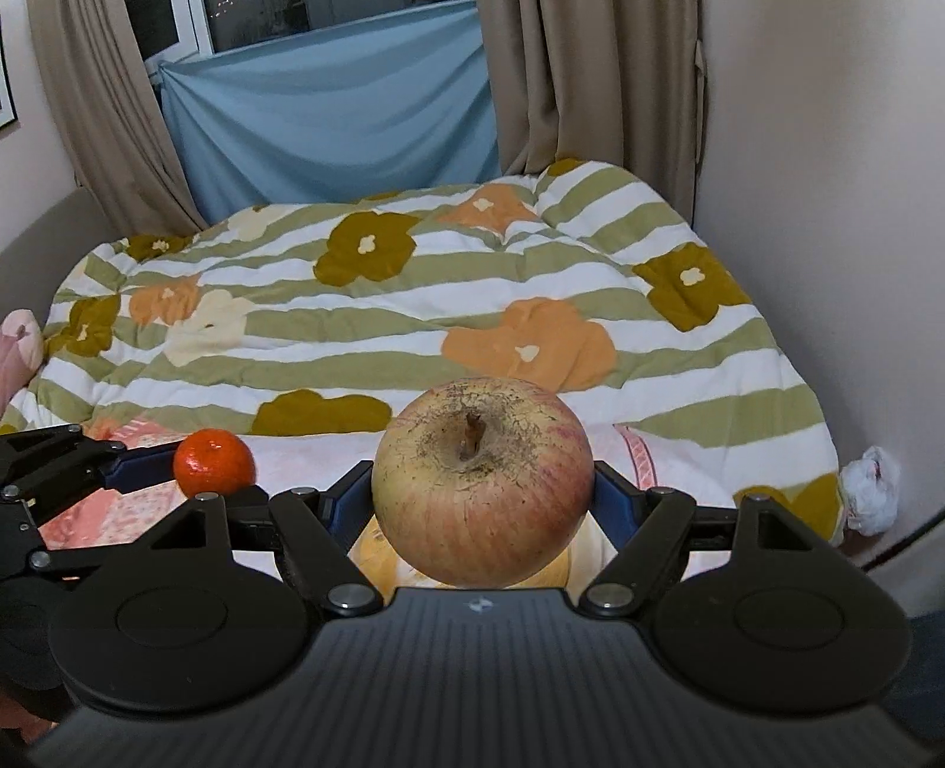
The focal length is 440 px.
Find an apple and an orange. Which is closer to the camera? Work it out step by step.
Apple: pixel (484, 470), depth ≈ 10.7 cm
Orange: pixel (211, 459), depth ≈ 15.6 cm
Depths: 10.7 < 15.6
Closer: apple
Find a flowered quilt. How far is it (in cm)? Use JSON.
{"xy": [296, 321], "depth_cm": 81.4}
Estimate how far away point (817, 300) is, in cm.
72.1
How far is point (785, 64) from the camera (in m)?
0.59
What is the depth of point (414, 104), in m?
1.21
